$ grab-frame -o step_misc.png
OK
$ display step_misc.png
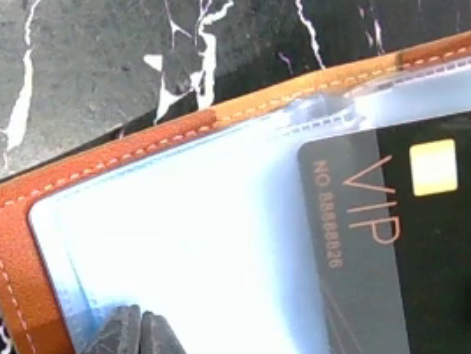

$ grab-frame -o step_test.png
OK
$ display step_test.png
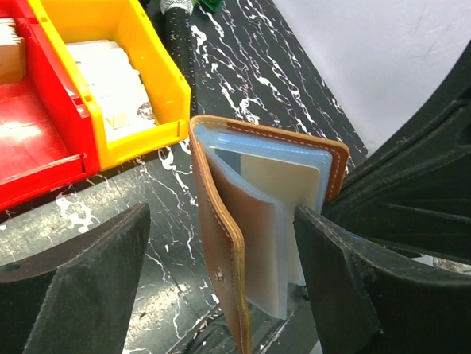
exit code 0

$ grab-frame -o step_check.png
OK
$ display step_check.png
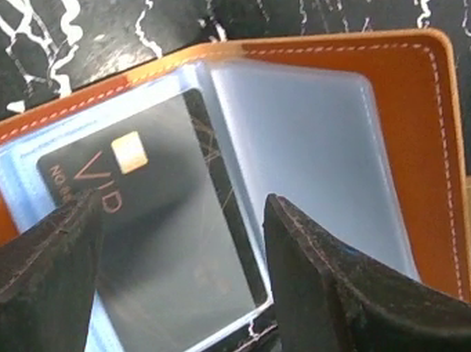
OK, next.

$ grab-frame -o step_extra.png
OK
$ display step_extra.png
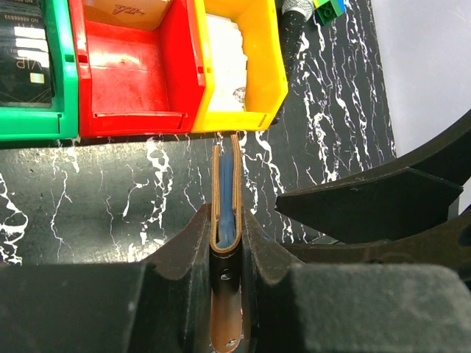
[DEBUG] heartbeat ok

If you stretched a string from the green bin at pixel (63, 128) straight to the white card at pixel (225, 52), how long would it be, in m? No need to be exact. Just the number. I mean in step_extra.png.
0.23
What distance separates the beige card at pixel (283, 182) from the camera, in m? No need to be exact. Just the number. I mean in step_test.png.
0.14
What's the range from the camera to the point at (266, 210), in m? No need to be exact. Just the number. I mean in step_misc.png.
0.15
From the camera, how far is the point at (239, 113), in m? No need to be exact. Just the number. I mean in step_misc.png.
0.15
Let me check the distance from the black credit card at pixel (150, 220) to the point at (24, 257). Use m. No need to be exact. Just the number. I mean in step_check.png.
0.08
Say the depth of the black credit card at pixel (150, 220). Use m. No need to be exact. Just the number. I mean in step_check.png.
0.17
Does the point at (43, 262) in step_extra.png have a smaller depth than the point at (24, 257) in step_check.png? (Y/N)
N
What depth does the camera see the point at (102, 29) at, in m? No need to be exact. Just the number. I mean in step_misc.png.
0.14
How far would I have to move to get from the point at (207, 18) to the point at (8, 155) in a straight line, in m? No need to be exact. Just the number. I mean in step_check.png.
0.07
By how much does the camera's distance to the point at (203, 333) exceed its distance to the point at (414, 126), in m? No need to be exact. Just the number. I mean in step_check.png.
0.06
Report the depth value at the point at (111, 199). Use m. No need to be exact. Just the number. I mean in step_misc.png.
0.14
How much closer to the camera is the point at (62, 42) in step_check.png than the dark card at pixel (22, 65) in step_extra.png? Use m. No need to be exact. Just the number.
0.11
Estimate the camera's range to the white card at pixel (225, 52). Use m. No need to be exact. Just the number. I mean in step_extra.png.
0.38
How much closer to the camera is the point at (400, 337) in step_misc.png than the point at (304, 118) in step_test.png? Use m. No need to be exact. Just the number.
0.44
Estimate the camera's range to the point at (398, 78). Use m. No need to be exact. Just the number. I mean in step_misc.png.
0.15
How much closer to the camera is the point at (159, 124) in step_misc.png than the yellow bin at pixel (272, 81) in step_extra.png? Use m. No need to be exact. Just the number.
0.23
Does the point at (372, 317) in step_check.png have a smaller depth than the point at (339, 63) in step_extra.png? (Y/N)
Y
